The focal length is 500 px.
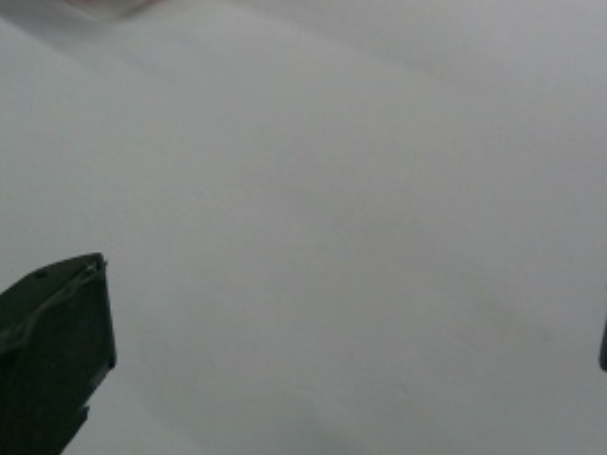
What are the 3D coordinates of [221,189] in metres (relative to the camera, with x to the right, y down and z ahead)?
(-0.038, -0.017, 0.233)

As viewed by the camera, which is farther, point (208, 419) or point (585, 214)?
point (585, 214)

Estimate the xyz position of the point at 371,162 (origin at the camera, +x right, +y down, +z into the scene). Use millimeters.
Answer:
(33, -31, 240)

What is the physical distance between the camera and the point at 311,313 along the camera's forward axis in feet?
0.635

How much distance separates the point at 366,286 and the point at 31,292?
14.3cm

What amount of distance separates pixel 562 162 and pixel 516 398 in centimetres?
12.6

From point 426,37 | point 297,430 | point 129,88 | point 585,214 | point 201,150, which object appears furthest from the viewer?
point 426,37

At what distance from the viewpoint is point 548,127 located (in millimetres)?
256

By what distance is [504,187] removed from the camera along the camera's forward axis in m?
0.229

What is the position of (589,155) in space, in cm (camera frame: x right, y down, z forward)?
(14.1, -3.6, 24.3)

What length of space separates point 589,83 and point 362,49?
13.0 centimetres

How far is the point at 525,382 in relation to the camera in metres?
0.173

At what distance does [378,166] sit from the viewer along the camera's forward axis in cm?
23.9

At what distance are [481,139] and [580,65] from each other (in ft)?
0.314

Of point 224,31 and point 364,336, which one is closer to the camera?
point 364,336

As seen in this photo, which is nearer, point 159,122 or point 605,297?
point 605,297

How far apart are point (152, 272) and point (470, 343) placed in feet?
0.420

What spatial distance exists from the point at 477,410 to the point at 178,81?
0.224 m

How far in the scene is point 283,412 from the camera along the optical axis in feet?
0.562

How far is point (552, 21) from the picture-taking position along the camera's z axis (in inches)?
12.63

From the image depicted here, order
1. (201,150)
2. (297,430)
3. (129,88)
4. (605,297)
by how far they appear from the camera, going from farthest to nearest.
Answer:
(129,88) → (201,150) → (605,297) → (297,430)

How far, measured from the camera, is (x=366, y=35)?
0.310m

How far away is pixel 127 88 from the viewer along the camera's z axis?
27.8cm
